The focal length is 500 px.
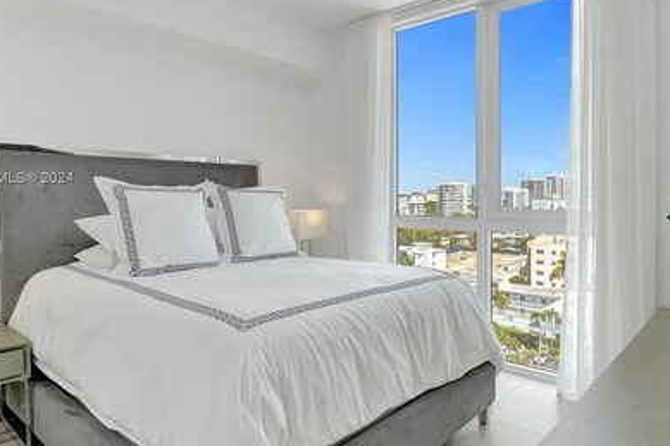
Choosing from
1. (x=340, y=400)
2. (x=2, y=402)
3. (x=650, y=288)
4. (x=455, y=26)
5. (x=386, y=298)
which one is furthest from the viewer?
(x=455, y=26)

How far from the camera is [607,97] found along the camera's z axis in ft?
8.47

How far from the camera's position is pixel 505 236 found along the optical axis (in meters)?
3.38

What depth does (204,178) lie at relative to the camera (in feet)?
12.7

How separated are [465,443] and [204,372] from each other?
146 centimetres

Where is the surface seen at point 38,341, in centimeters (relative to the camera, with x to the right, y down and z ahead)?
(-136, 54, 261)

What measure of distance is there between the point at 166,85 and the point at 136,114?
308 mm

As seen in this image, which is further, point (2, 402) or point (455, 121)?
point (455, 121)

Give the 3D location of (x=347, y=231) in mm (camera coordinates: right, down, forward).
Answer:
(124, 63, 4307)

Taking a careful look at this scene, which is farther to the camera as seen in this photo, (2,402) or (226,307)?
(2,402)

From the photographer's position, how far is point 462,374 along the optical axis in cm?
233

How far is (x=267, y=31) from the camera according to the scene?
3877 millimetres

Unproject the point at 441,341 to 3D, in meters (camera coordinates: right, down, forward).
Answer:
(0.49, 0.53, 2.23)

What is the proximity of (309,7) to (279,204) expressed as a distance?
1565 millimetres

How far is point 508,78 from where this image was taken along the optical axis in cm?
328

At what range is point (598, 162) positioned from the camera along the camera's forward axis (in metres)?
2.64

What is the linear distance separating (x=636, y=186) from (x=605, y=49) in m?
0.80

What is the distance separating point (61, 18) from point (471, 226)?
117 inches

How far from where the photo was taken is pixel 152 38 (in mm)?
3573

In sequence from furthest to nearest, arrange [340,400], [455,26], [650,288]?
[455,26] → [650,288] → [340,400]

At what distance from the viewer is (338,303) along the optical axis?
6.52 feet

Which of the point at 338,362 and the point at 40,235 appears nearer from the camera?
the point at 338,362

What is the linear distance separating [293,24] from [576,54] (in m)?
2.30
